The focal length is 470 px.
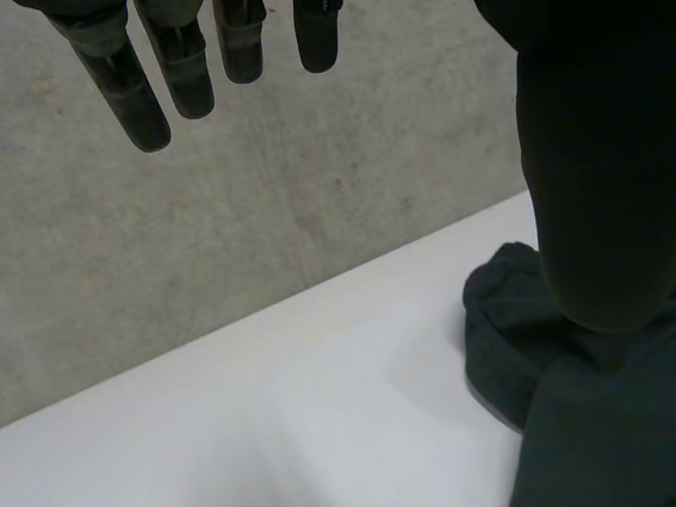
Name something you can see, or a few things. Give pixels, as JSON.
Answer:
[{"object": "shorts", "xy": [594, 440]}]

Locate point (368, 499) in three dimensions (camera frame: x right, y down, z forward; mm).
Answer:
(25, 202, 383)

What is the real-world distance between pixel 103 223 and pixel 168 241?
0.302 feet

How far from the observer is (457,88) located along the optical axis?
32.55 inches

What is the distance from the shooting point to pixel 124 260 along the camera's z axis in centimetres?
67.7

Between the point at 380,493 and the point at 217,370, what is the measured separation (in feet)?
1.047

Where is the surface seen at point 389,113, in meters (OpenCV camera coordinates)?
(0.086, -0.235, 0.788)

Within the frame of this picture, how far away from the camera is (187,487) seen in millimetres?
439

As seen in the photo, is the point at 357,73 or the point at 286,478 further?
the point at 357,73

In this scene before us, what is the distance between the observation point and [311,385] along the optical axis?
0.539 m

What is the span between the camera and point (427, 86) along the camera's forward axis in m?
0.804

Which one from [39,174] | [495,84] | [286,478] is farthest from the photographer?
[495,84]

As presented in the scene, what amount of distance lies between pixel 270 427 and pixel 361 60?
1.860 feet

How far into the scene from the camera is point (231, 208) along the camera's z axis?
0.722 metres

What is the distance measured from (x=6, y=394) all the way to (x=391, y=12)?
2.679 ft

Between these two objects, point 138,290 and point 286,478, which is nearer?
point 286,478

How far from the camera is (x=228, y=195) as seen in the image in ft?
2.345

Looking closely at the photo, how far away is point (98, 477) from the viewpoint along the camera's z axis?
0.490m
